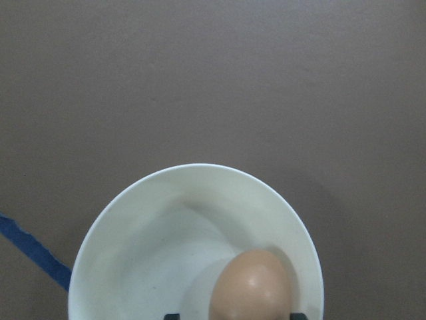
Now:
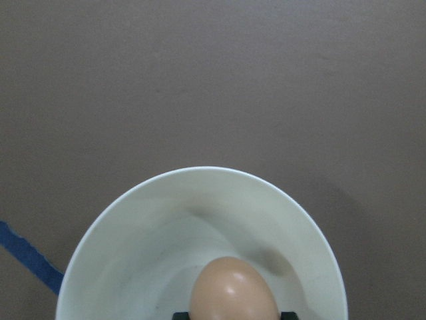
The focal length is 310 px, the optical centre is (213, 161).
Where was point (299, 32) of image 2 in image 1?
[284, 45]
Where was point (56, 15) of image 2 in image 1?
[59, 28]
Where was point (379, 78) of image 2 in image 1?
[357, 87]
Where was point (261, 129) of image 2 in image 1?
[249, 134]
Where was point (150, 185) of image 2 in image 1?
[148, 183]
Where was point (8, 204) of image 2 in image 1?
[15, 203]
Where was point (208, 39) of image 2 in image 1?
[200, 51]
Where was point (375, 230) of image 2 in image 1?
[353, 226]
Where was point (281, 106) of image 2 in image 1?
[267, 113]
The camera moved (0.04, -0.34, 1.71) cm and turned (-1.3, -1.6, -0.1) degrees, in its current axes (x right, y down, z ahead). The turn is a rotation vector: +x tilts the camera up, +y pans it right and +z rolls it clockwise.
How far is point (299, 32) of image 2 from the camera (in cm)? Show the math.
Match in image 1: (284, 45)
Lens distortion: small
Without the rotation = (284, 45) rotated by (1.3, 1.6, 0.1) degrees = (294, 36)
Shift in x = 294 − 299 = -5 px, too small to triangulate
Depth ≈ 23.1 cm
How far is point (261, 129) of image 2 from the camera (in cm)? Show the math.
Match in image 1: (249, 134)
Lens distortion: small
Without the rotation = (249, 134) rotated by (1.3, 1.6, 0.1) degrees = (258, 127)
Shift in x = 258 − 261 = -3 px, too small to triangulate
Depth ≈ 20.5 cm
